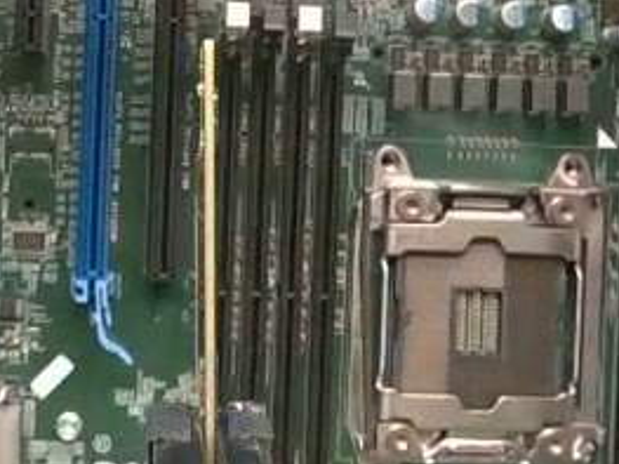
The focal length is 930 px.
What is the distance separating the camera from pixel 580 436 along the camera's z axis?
30.6cm

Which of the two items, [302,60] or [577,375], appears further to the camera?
[577,375]

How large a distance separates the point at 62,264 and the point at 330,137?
88 millimetres

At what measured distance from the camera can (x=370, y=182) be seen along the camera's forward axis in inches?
11.18

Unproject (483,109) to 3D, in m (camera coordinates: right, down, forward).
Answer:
(0.052, -0.037, 0.291)

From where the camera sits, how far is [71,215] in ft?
0.89

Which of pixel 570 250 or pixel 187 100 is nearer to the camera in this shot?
pixel 187 100

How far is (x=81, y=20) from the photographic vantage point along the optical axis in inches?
10.39

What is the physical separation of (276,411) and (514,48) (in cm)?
13.0

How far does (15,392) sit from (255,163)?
99mm

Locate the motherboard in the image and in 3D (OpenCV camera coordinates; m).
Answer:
(15, 184), at (-0.087, -0.013, 0.266)

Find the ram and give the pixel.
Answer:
(210, 250)

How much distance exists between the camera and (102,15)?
0.844 feet

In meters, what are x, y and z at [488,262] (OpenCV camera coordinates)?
(0.052, 0.008, 0.293)

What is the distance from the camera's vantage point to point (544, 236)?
11.54 inches

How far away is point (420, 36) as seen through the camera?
285 millimetres

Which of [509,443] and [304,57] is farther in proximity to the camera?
[509,443]

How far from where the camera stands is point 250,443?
0.14 m

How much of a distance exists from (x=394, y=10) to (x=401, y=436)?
0.13 metres
